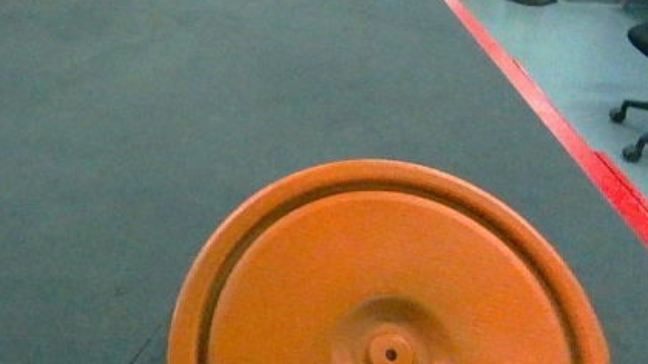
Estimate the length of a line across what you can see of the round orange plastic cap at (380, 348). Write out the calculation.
Actual size ≈ 4.7 cm
Opposite edges: (168, 348), (605, 348)
Size in the image = 605 - 168 = 437 px
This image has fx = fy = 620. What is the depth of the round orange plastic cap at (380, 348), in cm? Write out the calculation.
Distance from the camera = focal length · actual size / size in the image = 620 · 4.7 / 437 = 6.7 cm
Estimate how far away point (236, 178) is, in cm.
56.3
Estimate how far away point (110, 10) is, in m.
1.001
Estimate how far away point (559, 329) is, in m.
0.066
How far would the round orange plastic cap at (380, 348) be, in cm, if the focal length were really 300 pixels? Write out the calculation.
Distance from the camera = focal length · actual size / size in the image = 300 · 4.7 / 437 = 3.2 cm
